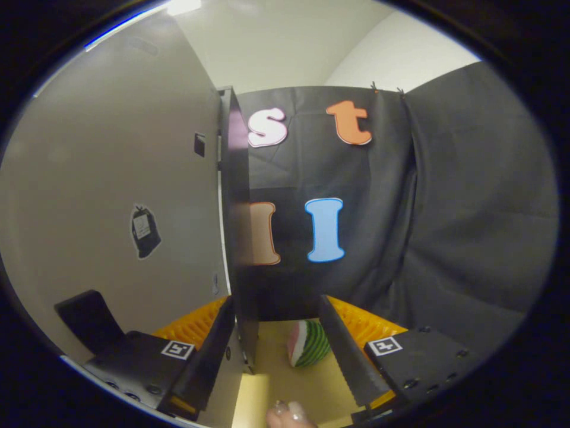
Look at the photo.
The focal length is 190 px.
Point [214, 109] and point [284, 354] differ in depth, and the closer of them is point [214, 109].
Point [257, 121] and the toy watermelon slice located at [309, 343] differ in depth, and the closer of them is the toy watermelon slice located at [309, 343].
Point [214, 145] and point [271, 207] differ in depth, and the closer of them is point [214, 145].
Point [173, 191] and point [386, 343] differ in depth, and the closer of them is point [386, 343].
